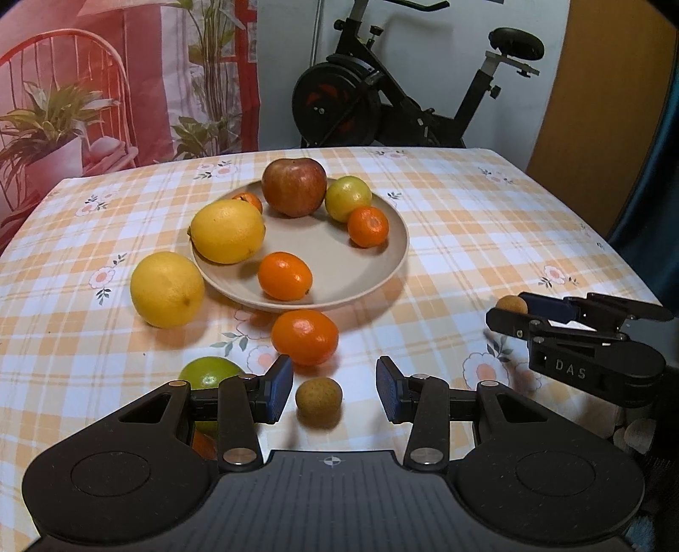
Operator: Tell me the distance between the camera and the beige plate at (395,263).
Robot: around 26.2 centimeters
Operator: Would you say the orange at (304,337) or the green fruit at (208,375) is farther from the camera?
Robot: the orange
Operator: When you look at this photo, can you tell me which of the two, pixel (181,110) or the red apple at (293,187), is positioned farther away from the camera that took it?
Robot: pixel (181,110)
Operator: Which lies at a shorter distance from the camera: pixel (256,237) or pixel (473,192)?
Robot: pixel (256,237)
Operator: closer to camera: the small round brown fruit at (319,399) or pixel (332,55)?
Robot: the small round brown fruit at (319,399)
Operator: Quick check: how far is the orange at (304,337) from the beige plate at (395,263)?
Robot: around 11.1 centimeters
